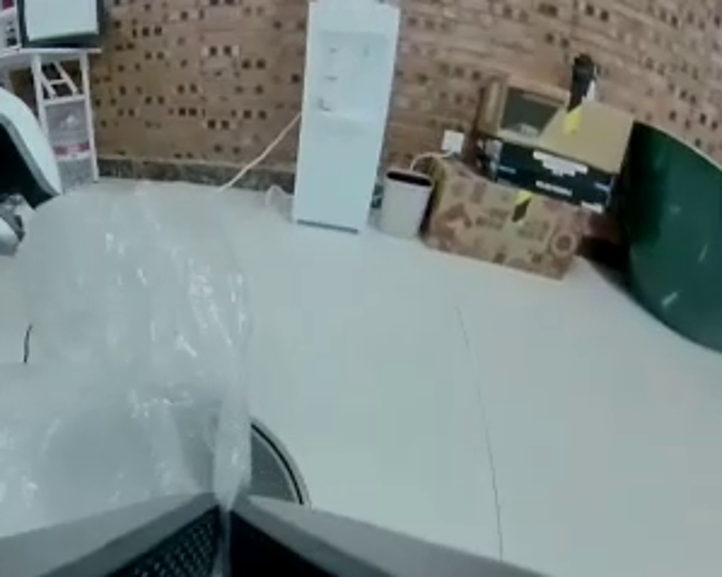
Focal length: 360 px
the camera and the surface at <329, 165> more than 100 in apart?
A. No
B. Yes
A. No
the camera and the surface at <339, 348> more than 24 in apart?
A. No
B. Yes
B. Yes
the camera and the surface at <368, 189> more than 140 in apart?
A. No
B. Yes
A. No
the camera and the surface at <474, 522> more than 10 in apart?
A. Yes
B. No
A. Yes
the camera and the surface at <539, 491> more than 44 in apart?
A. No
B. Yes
A. No
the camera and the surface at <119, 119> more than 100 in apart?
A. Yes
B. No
B. No
